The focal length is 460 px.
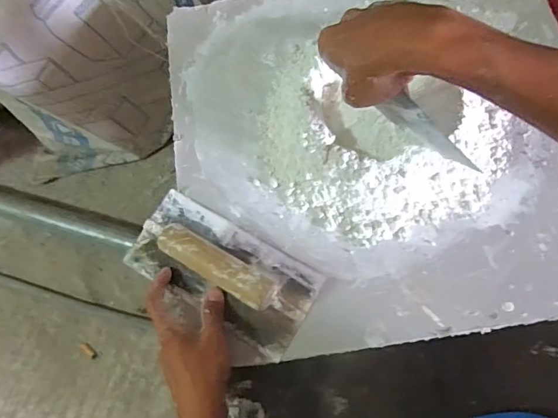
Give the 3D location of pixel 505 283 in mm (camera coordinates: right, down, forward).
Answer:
(209, 69, 416)

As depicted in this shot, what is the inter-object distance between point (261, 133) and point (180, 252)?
0.564 ft

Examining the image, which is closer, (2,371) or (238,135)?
(238,135)

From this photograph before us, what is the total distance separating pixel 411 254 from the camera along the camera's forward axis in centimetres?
43.9

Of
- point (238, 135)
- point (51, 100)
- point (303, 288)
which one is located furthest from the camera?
point (51, 100)

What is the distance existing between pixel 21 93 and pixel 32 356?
0.461 m

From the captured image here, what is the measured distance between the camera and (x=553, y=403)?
1.383 feet

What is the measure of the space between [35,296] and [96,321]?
134 mm

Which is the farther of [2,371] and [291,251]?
[2,371]

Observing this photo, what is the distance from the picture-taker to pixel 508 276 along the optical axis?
418 millimetres

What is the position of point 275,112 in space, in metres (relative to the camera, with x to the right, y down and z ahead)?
(-0.004, -0.108, 0.510)

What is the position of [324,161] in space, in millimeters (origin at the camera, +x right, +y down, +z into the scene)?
(46, -47, 455)

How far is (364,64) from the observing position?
0.303 meters

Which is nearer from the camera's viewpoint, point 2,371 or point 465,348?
point 465,348

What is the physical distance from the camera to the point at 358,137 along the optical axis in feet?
1.585

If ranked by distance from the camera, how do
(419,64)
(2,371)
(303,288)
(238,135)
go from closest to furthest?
1. (419,64)
2. (303,288)
3. (238,135)
4. (2,371)

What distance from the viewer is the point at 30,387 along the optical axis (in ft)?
2.693

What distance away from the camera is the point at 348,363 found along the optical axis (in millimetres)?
471

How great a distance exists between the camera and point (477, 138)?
1.454 feet

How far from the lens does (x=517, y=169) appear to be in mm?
445

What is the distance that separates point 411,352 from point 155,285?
26.8 centimetres

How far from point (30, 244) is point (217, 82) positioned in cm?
59.0
